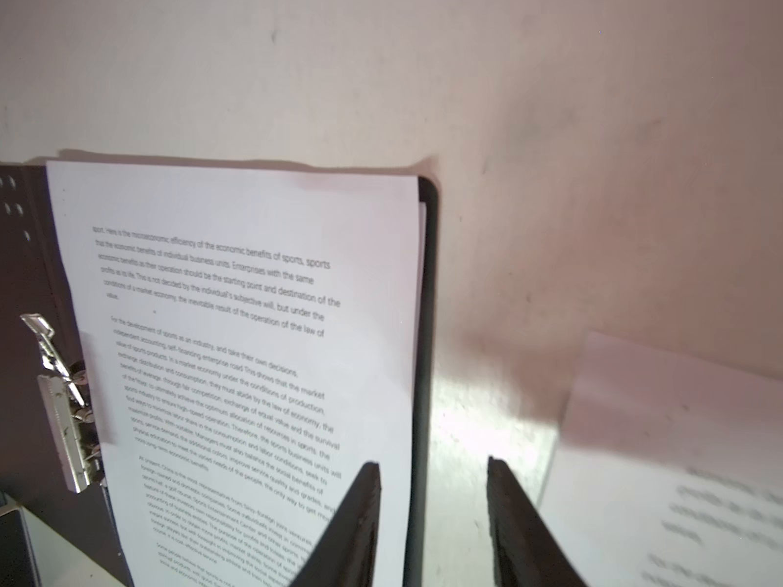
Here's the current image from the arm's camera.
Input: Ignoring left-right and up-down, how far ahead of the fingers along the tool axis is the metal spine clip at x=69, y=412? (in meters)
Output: Roughly 0.079 m.
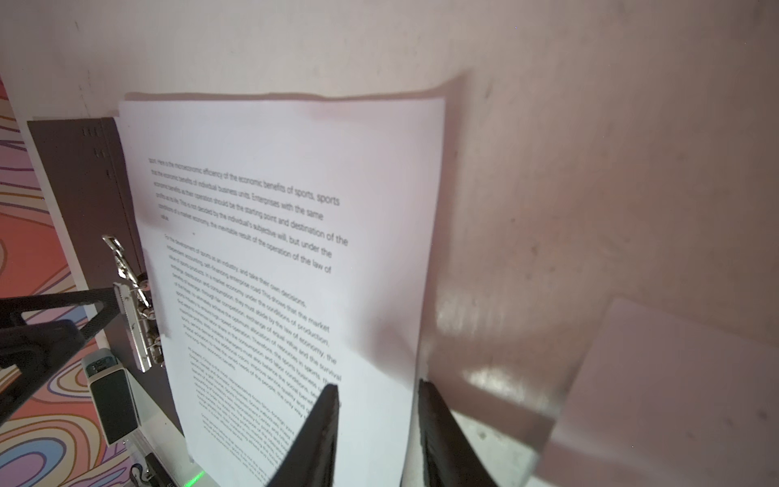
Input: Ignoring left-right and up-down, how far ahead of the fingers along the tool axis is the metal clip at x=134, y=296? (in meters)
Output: Roughly 0.104 m.
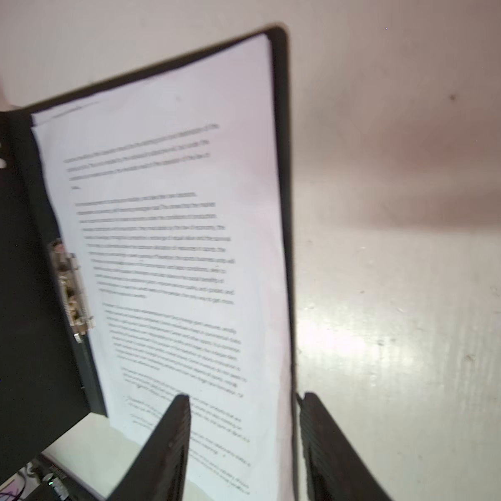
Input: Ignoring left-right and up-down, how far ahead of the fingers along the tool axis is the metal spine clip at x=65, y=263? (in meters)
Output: Roughly 0.168 m.
